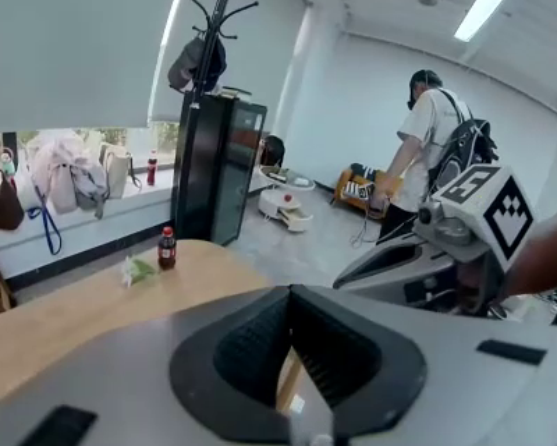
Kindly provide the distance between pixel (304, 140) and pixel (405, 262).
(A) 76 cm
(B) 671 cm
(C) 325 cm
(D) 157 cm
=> (C) 325 cm
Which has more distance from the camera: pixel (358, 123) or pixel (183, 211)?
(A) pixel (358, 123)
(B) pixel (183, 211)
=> (A) pixel (358, 123)
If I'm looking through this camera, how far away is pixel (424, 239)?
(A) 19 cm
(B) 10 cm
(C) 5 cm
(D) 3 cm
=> (A) 19 cm
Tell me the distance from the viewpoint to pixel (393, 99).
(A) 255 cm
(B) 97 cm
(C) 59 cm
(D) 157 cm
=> (A) 255 cm
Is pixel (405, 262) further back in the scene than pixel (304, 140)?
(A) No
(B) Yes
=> (A) No
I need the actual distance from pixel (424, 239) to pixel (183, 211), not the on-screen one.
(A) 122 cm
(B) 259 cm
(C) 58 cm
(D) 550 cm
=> (A) 122 cm
